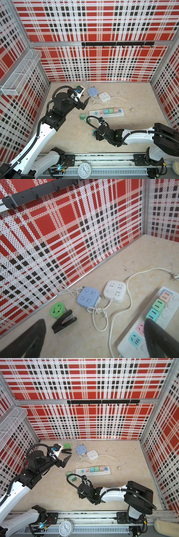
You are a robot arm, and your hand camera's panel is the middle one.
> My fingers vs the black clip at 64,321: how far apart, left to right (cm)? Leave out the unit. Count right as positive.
-13
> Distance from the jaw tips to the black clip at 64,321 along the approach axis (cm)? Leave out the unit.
24
